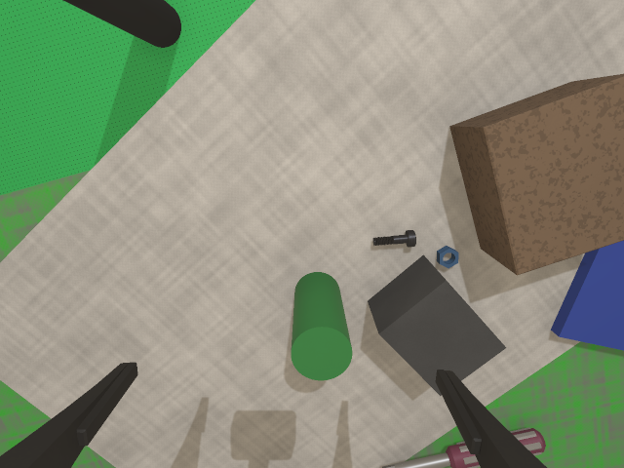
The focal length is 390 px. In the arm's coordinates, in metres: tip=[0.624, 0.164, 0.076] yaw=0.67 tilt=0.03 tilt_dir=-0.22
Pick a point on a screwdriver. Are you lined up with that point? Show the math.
Screwdriver: pixel (466, 460)
Going straight down, the gripper lands at: (296, 238)
Gap right in the image ≈ 0.134 m
Gap up in the image ≈ -0.171 m
Image right, in the arm's axes = (cos(yaw), sin(yaw)) = (cos(0.67), sin(0.67)) = (0.784, 0.621)
Image up, in the arm's axes = (-sin(yaw), cos(yaw)) = (-0.621, 0.784)
Move = gap right × image right + gap up × image up = 0.134 × (0.784, 0.621) + (-0.171) × (-0.621, 0.784) = (0.211, -0.051) m
Goal = tip + move = (0.624, 0.164) + (0.211, -0.051) = (0.835, 0.113) m
Distance to move = √(0.211² + (-0.051)²) = 0.217 m
Lined up (within 0.02 m)? 0.217 ≥ 0.02, so no
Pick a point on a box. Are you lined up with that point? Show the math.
Box: pixel (547, 174)
Going straight down, the gripper lands at: (296, 238)
Gap right in the image ≈ 0.133 m
Gap up in the image ≈ 0.054 m
Image right, in the arm's axes = (cos(yaw), sin(yaw)) = (cos(0.67), sin(0.67)) = (0.784, 0.621)
Image up, in the arm's axes = (-sin(yaw), cos(yaw)) = (-0.621, 0.784)
Move = gap right × image right + gap up × image up = 0.133 × (0.784, 0.621) + 0.054 × (-0.621, 0.784) = (0.071, 0.125) m
Goal = tip + move = (0.624, 0.164) + (0.071, 0.125) = (0.695, 0.289) m
Distance to move = √(0.071² + 0.125²) = 0.144 m
Lined up (within 0.02 m)? 0.144 ≥ 0.02, so no
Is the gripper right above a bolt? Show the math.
Bolt: pixel (397, 239)
Going straight down, the gripper lands at: (296, 238)
Gap right in the image ≈ 0.067 m
Gap up in the image ≈ 0.003 m
Image right, in the arm's axes = (cos(yaw), sin(yaw)) = (cos(0.67), sin(0.67)) = (0.784, 0.621)
Image up, in the arm's axes = (-sin(yaw), cos(yaw)) = (-0.621, 0.784)
Move = gap right × image right + gap up × image up = 0.067 × (0.784, 0.621) + 0.003 × (-0.621, 0.784) = (0.051, 0.044) m
Goal = tip + move = (0.624, 0.164) + (0.051, 0.044) = (0.675, 0.208) m
Distance to move = √(0.051² + 0.044²) = 0.067 m
Lined up (within 0.02 m)? 0.067 ≥ 0.02, so no
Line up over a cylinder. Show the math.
Cylinder: pixel (320, 329)
Going straight down, the gripper lands at: (296, 238)
Gap right in the image ≈ 0.014 m
Gap up in the image ≈ -0.025 m
Image right, in the arm's axes = (cos(yaw), sin(yaw)) = (cos(0.67), sin(0.67)) = (0.784, 0.621)
Image up, in the arm's axes = (-sin(yaw), cos(yaw)) = (-0.621, 0.784)
Move = gap right × image right + gap up × image up = 0.014 × (0.784, 0.621) + (-0.025) × (-0.621, 0.784) = (0.027, -0.011) m
Goal = tip + move = (0.624, 0.164) + (0.027, -0.011) = (0.651, 0.153) m
Distance to move = √(0.027² + (-0.011)²) = 0.029 m
Lined up already (within 0.02 m)? 0.029 ≥ 0.02, so no
